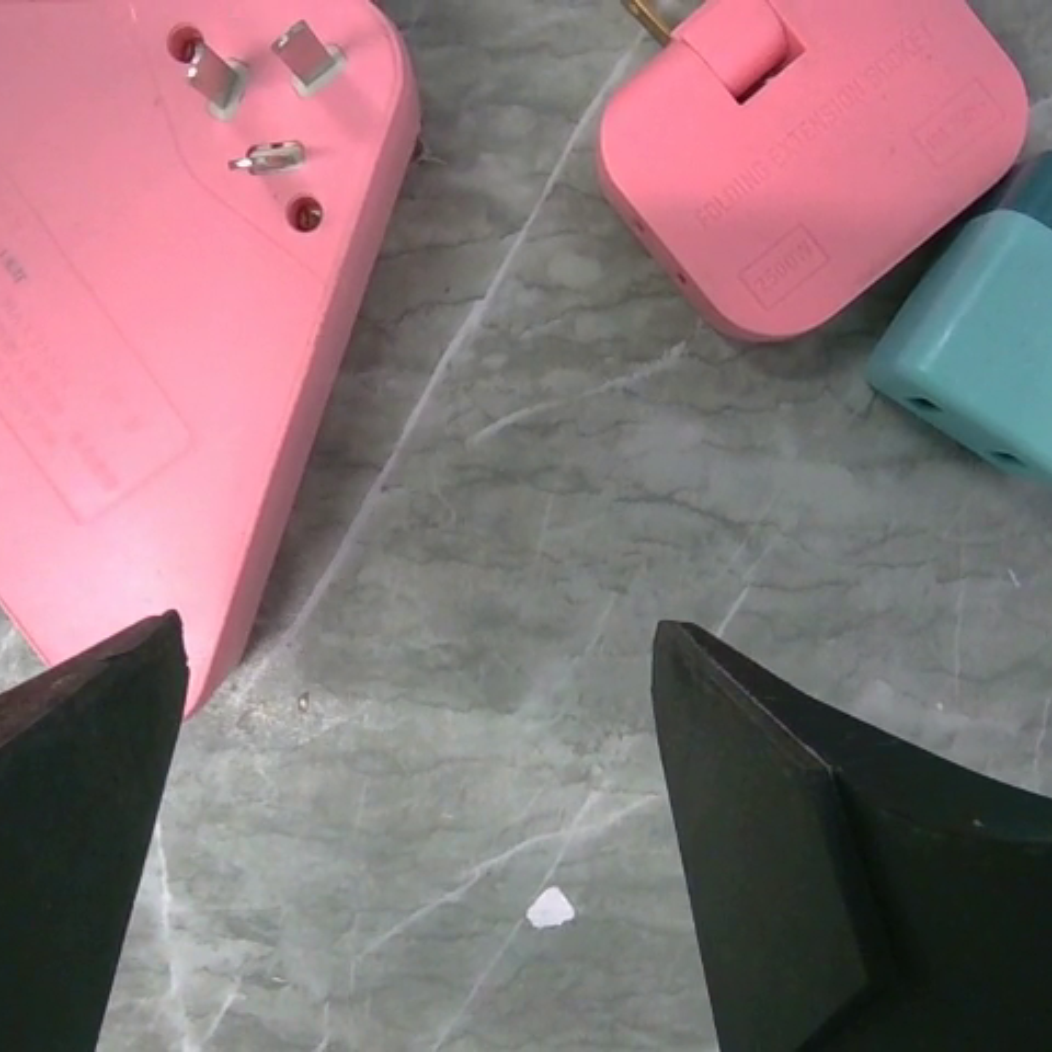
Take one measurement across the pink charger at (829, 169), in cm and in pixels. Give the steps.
Real size ≈ 7.1 cm
Edges: (599, 169), (1007, 169)
Apparent size = 1007 - 599 = 408 px
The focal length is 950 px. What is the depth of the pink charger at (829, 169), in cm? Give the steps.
Distance = focal length × real size / apparent size = 950 × 7.1 / 408 = 16.5 cm
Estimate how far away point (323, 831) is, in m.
0.206
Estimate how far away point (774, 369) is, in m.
0.188
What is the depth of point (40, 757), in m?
0.099
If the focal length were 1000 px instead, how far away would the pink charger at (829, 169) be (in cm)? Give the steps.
Distance = focal length × real size / apparent size = 1000 × 7.1 / 408 = 17.4 cm
